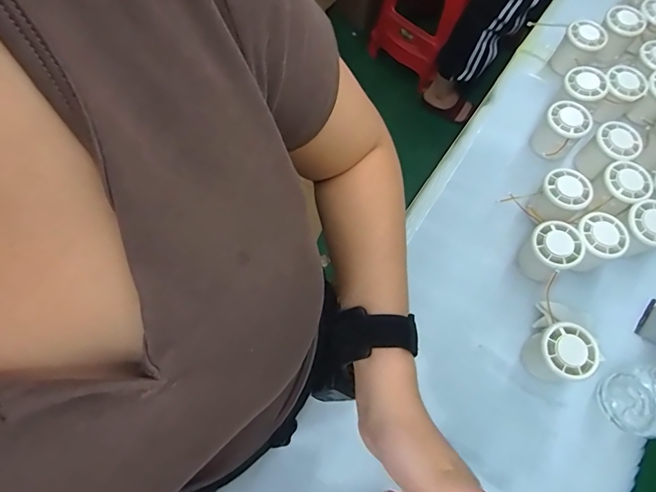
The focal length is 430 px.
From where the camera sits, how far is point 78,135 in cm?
14.1

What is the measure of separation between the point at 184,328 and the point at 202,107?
0.086 m

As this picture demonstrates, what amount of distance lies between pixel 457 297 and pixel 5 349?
1.446 feet

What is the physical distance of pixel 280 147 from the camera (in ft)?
0.613

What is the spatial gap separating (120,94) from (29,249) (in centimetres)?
5.9

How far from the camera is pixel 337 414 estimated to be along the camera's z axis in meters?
0.428

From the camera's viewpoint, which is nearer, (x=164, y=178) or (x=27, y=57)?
(x=27, y=57)

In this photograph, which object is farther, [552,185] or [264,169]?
[552,185]

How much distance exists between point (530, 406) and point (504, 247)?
18.1 cm

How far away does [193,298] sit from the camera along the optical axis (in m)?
0.171

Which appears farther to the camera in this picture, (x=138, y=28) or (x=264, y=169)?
(x=264, y=169)

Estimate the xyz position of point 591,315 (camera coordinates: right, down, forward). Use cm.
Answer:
(30.4, 8.0, 48.1)

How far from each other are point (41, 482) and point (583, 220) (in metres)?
0.520

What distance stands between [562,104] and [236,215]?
525 millimetres

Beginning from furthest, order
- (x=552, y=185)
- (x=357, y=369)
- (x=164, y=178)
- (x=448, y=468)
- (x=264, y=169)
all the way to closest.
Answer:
(x=552, y=185)
(x=357, y=369)
(x=448, y=468)
(x=264, y=169)
(x=164, y=178)

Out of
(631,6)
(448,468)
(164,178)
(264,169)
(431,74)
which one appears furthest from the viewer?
(431,74)

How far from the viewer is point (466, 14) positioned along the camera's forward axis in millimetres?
1318

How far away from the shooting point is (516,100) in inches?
23.97

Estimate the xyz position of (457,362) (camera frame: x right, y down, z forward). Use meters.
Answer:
(0.144, 0.130, 0.470)

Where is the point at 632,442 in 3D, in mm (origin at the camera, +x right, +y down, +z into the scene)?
(312, 201, 426)

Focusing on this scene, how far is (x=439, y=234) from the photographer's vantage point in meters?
0.532

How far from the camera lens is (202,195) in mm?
165

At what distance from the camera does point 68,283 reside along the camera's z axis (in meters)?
0.155
